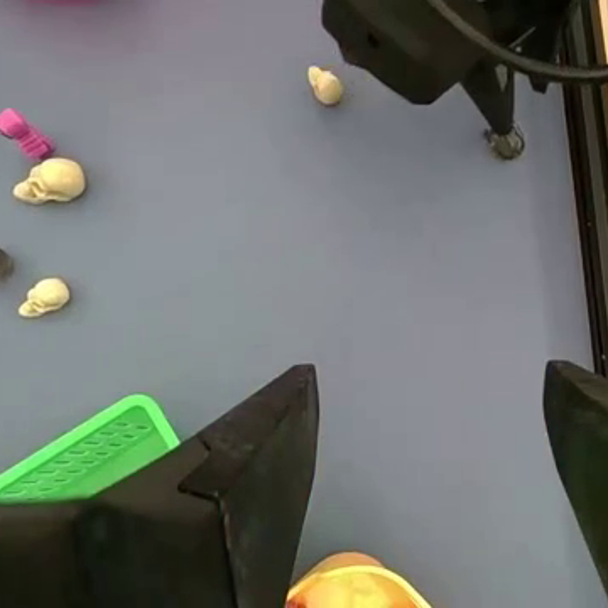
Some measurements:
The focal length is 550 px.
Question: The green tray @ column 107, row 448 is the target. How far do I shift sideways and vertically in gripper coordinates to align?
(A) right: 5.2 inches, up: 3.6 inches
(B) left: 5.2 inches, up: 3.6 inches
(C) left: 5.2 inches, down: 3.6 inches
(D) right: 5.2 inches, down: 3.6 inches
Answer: (C)

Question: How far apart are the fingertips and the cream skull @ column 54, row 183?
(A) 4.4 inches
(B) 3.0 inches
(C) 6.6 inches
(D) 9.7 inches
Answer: (D)

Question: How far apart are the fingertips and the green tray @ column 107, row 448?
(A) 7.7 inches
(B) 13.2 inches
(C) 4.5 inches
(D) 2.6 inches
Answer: (A)

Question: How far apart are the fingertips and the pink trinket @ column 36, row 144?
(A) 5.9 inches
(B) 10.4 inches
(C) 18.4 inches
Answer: (B)

